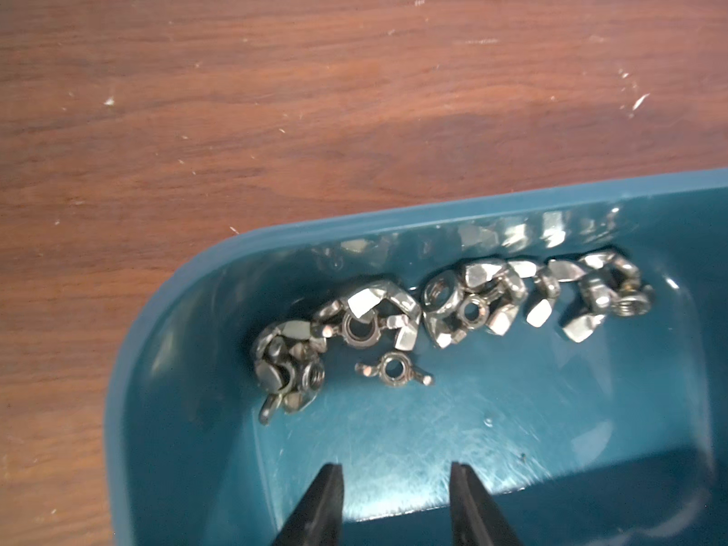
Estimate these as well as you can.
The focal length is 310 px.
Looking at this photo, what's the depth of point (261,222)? From where the picture was taken, point (261,222) is about 150 mm away.
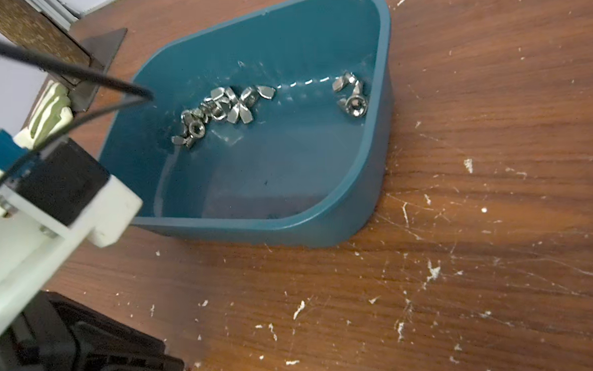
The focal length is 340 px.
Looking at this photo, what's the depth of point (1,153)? From where the picture was taken, point (1,153) is about 138 mm away.
